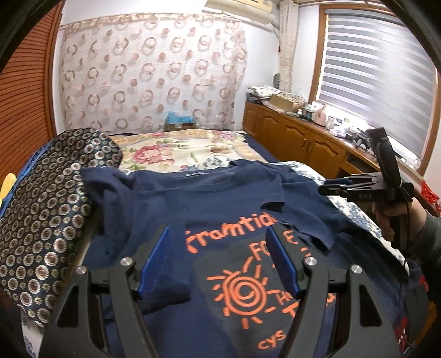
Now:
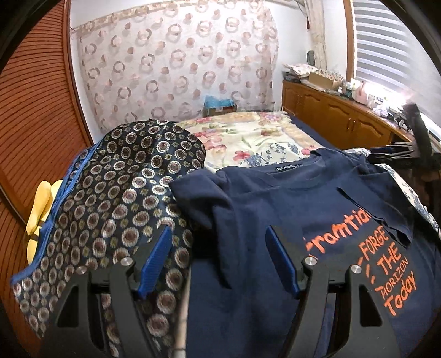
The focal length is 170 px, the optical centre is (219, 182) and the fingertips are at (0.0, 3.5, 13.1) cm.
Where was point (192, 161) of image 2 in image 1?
[107, 161]
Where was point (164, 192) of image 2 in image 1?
[80, 179]
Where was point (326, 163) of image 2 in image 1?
[237, 171]
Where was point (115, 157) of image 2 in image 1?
[59, 154]
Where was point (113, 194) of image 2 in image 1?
[51, 177]
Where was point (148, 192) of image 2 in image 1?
[71, 178]
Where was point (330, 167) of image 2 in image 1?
[240, 174]
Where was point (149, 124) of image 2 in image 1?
[84, 131]
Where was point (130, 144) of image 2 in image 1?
[70, 145]
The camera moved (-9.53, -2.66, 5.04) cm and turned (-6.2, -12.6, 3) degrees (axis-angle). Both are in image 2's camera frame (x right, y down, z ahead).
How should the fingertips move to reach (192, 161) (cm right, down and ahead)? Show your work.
Same point in image 1: (107, 161)
Lens distortion: too large to triangulate
Depth ≈ 20.9 cm
Right of the camera = (x − centre x) × depth / focal length = (192 − 219) × 20.9 / 170 = -3.3 cm
Down from the camera = (y − centre y) × depth / focal length = (161 − 182) × 20.9 / 170 = -2.6 cm
From the fingertips = (right, down, depth) − fingertips = (-3.3, -2.6, 20.9) − (0.0, 3.5, 13.1) = (-3.3, -6.1, 7.8) cm
Would closing now pinch that exact spot? no
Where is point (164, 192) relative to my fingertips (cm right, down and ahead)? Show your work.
Same point in image 1: (80, 179)
Lens distortion: too large to triangulate
Depth ≈ 16.3 cm
Right of the camera ≈ -5.5 cm
Down from the camera ≈ 1.0 cm
From the fingertips = (right, down, depth) − fingertips = (-5.5, 1.0, 16.3) − (0.0, 3.5, 13.1) = (-5.5, -2.5, 3.2) cm
Would closing now pinch that exact spot? no
